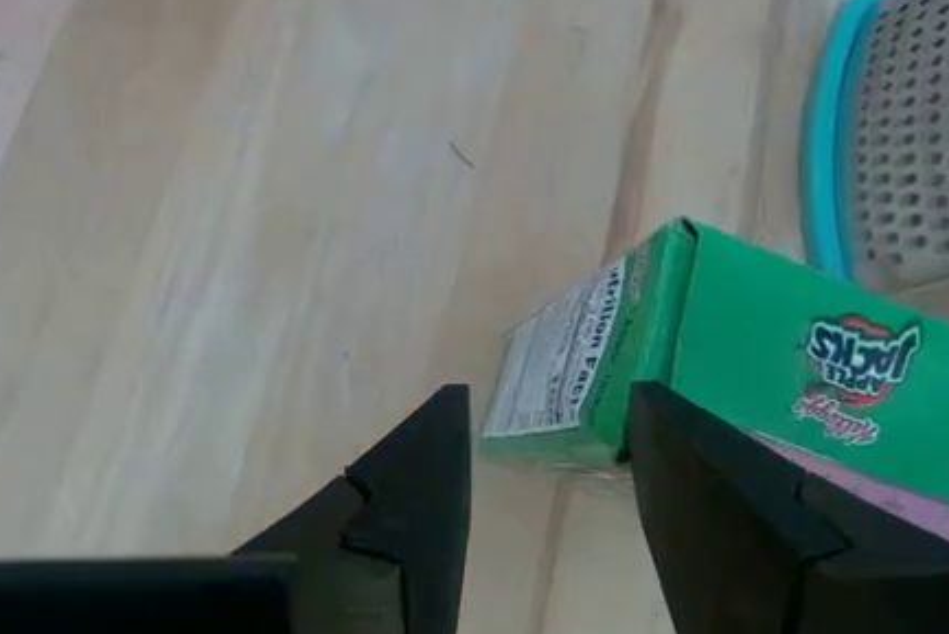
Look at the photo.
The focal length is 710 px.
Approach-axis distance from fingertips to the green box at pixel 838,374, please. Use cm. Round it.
Around 1 centimetre.
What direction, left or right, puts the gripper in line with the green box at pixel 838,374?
Right.
